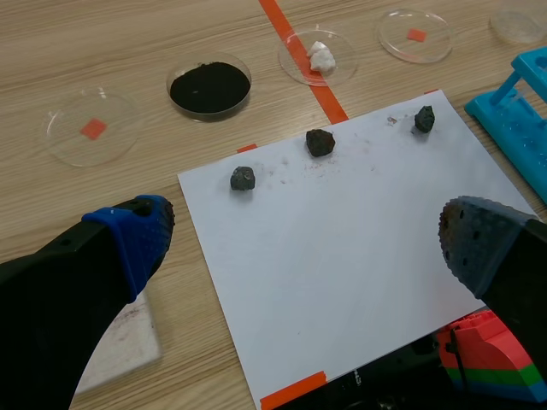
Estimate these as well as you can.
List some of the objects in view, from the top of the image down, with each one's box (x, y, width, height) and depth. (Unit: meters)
1. clear petri dish: [491, 0, 56, 44]; 0.426 m
2. clear petri dish: [377, 9, 76, 54]; 0.410 m
3. clear petri dish: [278, 28, 79, 58]; 0.388 m
4. red plastic block: [407, 28, 20, 14]; 0.411 m
5. white chunk: [307, 41, 21, 16]; 0.376 m
6. white chunk: [310, 49, 26, 24]; 0.369 m
7. clear petri dish: [166, 52, 86, 70]; 0.376 m
8. black powder: [169, 62, 81, 52]; 0.360 m
9. clear petri dish: [44, 87, 95, 80]; 0.334 m
10. white paper sheet: [179, 91, 353, 317]; 0.282 m
11. dark rock: [415, 106, 20, 27]; 0.332 m
12. red plastic block: [80, 118, 27, 23]; 0.334 m
13. dark rock: [306, 129, 29, 28]; 0.318 m
14. dark rock: [230, 167, 26, 23]; 0.295 m
15. red plastic block: [437, 310, 95, 61]; 0.224 m

